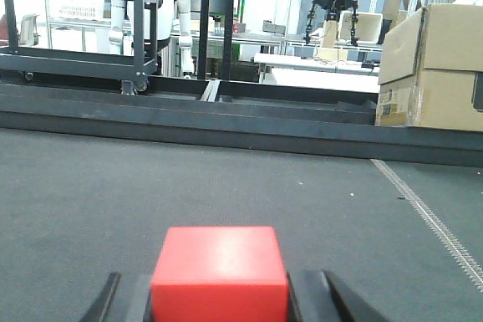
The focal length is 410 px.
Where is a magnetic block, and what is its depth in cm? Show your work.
Pixel: (220, 305)
Opposite edges: (152, 309), (287, 309)
Apparent size = 287 - 152 = 135 px
Physical size ≈ 3.4 cm
Distance = focal length × physical size / apparent size = 410 × 3.4 / 135 = 10.3 cm
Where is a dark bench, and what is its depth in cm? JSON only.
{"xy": [74, 192], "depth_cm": 69.9}
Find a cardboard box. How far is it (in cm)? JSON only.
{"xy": [437, 68], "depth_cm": 85.1}
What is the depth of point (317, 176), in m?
0.82
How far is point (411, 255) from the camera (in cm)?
58.0
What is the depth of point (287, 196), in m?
0.74
